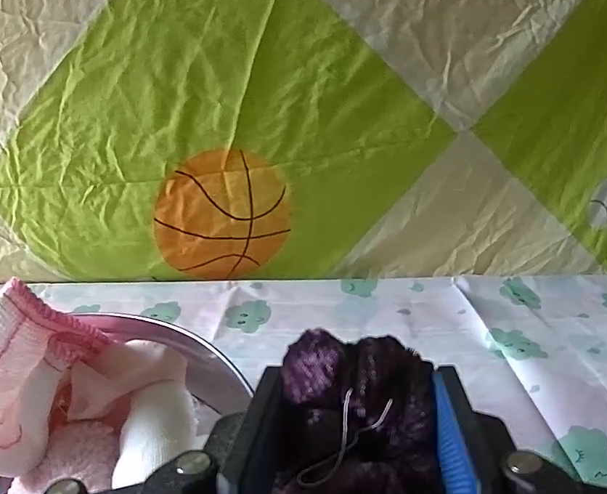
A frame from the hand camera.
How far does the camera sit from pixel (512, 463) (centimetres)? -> 7.1 centimetres
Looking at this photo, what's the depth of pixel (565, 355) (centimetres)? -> 31.1 centimetres
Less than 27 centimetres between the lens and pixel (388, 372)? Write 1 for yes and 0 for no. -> 1
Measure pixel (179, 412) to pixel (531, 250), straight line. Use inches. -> 17.7 inches
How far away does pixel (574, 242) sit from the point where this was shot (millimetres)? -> 473 millimetres
